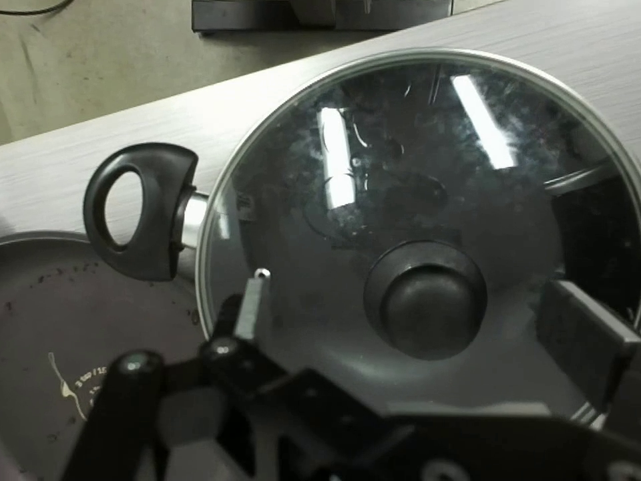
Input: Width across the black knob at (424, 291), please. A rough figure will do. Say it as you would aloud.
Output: two inches
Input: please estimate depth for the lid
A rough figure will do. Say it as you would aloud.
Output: ten inches
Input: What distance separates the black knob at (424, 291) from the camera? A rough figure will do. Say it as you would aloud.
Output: nine inches
